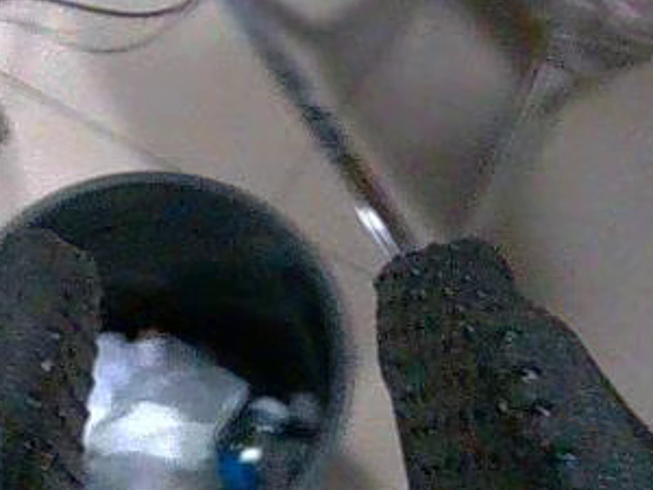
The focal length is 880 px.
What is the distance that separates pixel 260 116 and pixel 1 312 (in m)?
0.794

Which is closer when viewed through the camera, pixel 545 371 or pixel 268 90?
pixel 545 371

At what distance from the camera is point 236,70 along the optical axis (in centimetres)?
87.7

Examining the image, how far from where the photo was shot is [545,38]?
0.458m

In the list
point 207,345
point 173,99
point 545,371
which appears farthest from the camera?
point 173,99

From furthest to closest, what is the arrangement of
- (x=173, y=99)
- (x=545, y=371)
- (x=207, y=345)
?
(x=173, y=99) > (x=207, y=345) > (x=545, y=371)

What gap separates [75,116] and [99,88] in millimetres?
39

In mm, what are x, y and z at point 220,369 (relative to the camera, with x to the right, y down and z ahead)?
(-84, 97, 697)

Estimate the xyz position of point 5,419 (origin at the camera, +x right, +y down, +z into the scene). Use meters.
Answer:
(-0.024, 0.013, 0.064)

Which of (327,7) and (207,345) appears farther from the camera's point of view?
(327,7)

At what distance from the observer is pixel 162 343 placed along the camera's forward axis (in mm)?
694

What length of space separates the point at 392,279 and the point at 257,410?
1.992 ft

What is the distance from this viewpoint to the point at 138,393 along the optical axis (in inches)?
25.71

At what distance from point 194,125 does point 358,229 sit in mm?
188

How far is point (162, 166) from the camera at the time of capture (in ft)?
2.720

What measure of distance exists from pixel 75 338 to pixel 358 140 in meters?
0.783

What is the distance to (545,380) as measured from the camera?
0.074 metres

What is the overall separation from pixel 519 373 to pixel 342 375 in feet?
1.410

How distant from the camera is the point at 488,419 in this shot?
77 millimetres

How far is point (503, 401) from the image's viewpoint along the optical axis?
0.075 metres

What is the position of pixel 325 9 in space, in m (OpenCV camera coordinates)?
(-0.002, -0.243, 0.916)

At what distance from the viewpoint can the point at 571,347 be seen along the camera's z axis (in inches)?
3.14

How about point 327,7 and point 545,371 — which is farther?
point 327,7
